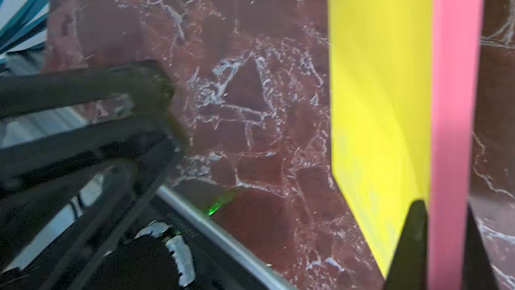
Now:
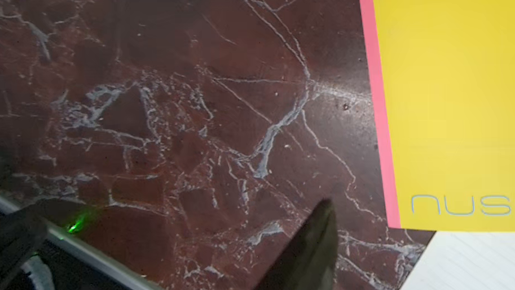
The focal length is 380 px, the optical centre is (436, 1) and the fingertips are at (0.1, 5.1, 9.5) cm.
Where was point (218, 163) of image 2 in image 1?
[330, 135]
